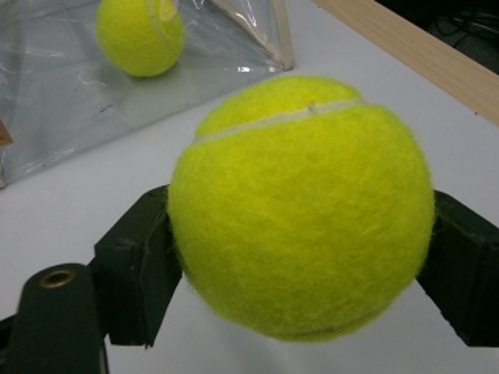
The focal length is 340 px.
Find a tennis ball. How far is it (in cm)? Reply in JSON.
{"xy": [303, 206], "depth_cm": 6.3}
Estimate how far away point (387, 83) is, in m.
0.30
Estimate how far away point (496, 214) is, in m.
0.23
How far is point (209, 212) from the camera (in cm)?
6.8
